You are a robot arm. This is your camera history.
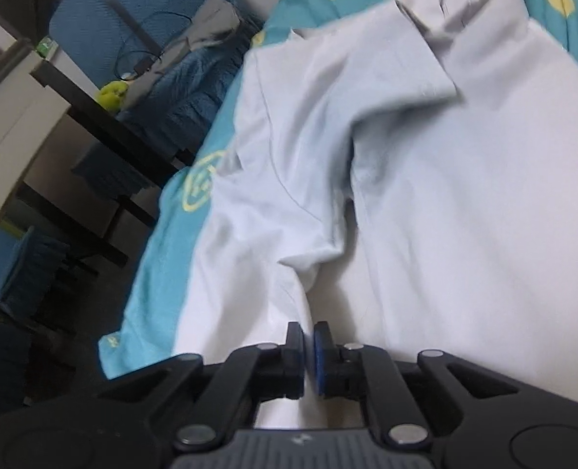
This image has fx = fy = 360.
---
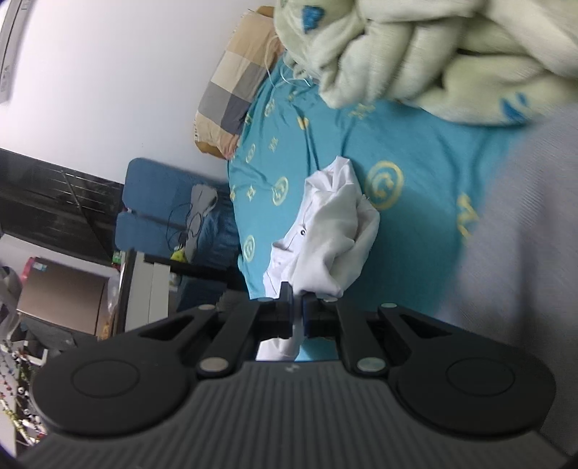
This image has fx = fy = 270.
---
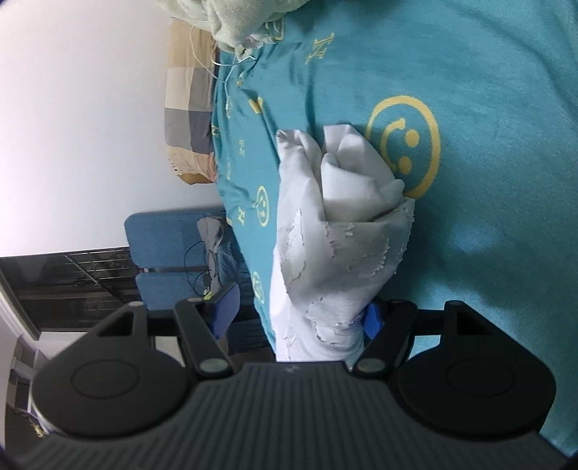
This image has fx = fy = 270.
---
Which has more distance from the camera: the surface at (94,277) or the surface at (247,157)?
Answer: the surface at (94,277)
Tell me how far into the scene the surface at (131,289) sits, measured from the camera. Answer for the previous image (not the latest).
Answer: 86.3cm
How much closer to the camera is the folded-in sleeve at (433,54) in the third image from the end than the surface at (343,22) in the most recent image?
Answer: 4.6cm
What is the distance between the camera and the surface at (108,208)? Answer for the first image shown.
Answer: 166.7cm
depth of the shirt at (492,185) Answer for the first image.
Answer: 14.1cm
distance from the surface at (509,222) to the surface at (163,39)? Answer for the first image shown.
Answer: 131.1cm
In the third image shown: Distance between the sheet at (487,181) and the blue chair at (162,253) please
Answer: 160.6cm
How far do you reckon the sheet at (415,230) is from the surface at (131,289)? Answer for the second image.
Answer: 96.8cm
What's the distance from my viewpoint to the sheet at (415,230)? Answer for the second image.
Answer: 32.2cm
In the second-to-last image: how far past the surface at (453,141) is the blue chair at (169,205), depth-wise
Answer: 126.0cm
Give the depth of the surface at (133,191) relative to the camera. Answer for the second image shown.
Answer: 146.8cm
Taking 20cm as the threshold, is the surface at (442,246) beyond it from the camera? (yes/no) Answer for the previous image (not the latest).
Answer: yes
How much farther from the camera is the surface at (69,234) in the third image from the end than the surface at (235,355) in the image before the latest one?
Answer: 121.7cm
